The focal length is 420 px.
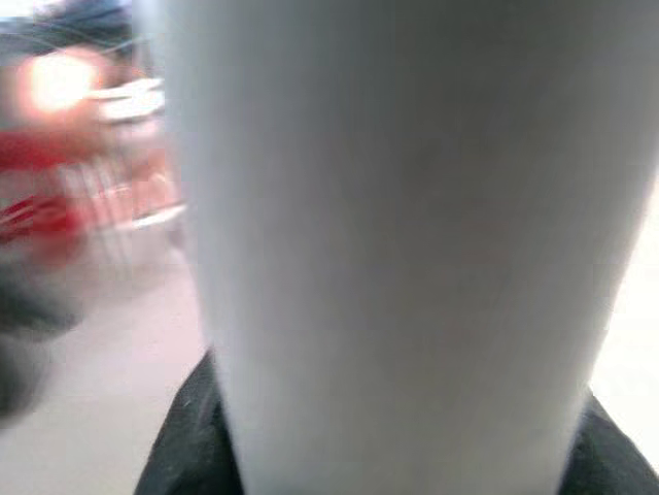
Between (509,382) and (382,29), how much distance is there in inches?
1.75

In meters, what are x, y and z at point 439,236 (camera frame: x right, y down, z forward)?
(0.012, -0.001, 0.045)

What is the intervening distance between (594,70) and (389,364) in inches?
1.52

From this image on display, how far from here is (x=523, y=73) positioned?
3.9 cm

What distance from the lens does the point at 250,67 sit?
4.3 cm

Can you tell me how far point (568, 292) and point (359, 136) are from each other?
31 millimetres

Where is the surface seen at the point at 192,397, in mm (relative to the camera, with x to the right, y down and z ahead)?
(-22, 25, 67)

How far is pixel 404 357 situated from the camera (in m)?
0.051

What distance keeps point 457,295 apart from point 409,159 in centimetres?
1.7

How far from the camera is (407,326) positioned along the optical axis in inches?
1.95

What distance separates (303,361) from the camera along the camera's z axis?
2.16 inches

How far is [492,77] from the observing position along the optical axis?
39 millimetres

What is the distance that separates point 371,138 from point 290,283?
20 mm

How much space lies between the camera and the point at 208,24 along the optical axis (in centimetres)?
4.2

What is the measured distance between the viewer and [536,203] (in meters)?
0.044

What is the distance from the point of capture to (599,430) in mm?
63

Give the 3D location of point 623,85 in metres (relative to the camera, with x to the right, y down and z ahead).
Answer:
(0.029, -0.016, 0.041)
